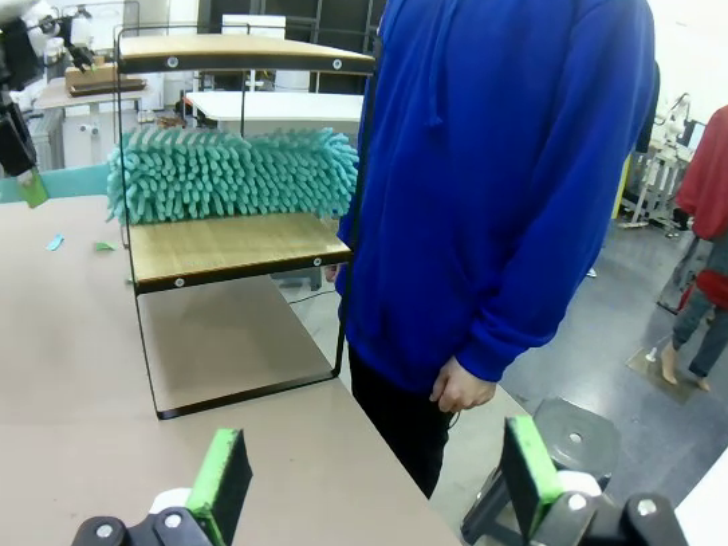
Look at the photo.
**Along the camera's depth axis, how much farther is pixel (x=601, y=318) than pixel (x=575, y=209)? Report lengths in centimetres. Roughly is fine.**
approx. 191 cm

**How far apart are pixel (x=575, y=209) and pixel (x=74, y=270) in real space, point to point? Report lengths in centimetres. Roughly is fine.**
approx. 70 cm

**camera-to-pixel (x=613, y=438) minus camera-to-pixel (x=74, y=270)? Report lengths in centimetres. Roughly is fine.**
approx. 46 cm

